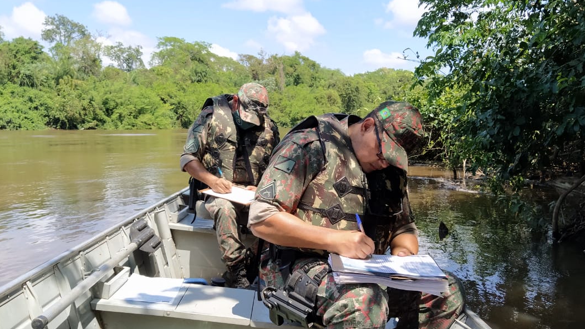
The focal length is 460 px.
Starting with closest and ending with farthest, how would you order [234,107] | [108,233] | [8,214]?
[108,233]
[234,107]
[8,214]

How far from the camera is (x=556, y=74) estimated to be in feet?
13.2

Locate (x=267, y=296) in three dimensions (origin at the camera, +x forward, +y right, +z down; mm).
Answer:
(2242, -121, 644)

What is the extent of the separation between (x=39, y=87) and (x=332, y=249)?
4876 cm

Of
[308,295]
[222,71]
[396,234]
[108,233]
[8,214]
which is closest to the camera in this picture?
[308,295]

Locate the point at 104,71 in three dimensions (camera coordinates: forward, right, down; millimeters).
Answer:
(52758, -21022, -10419)

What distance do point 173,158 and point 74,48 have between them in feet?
121

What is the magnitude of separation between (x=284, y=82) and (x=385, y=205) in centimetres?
7039

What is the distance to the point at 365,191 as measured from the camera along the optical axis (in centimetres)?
239

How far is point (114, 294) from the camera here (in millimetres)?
2756

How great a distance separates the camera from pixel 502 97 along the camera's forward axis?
4.74 m

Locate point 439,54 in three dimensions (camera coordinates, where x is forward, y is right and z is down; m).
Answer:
(6.13, 1.97, -1.47)

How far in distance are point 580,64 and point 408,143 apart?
2.32 meters

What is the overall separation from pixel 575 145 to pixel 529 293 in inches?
128

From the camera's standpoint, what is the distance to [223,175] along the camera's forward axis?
4.22m

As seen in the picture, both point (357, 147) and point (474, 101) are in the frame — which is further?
point (474, 101)

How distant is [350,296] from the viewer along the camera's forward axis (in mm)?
1995

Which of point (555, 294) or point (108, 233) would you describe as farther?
point (555, 294)

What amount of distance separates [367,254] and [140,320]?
4.63 feet

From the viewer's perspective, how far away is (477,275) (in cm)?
556

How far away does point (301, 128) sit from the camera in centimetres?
250

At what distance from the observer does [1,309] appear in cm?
209

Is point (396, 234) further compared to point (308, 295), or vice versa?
point (396, 234)
